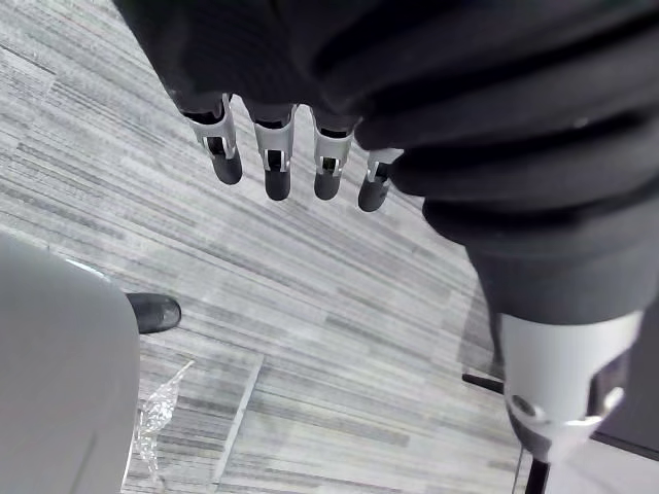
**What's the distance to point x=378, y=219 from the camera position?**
779mm.

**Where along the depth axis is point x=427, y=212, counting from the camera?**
85mm.

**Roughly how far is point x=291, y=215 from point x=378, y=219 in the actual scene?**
225mm.

